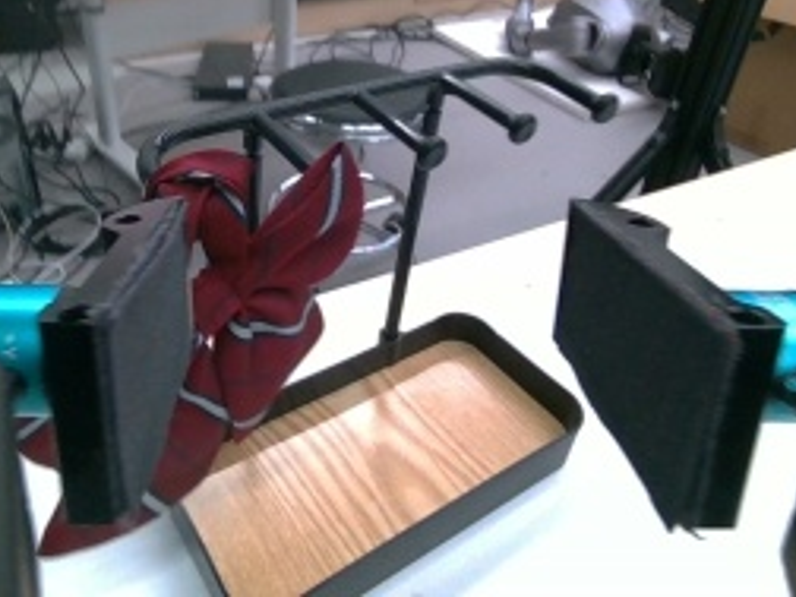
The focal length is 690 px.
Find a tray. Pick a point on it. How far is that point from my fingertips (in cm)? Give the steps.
Where the fingertips would meet: at (368, 263), depth ≈ 11.4 cm
Tray: at (415, 434), depth ≈ 36.0 cm
Ahead = object depth − fingertip depth = 36.0 − 11.4 = 24.6 cm
Right of the fingertips ≈ 4.6 cm
Down from the fingertips ≈ 10.6 cm
Straight-line distance = √(ahead² + right² + down²) = √(24.6² + 4.6² + 10.6²) = 27.2 cm
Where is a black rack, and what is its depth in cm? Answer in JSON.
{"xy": [446, 83], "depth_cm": 29.1}
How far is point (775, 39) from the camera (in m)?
1.903
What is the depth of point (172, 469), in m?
0.238
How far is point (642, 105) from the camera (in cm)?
232.1
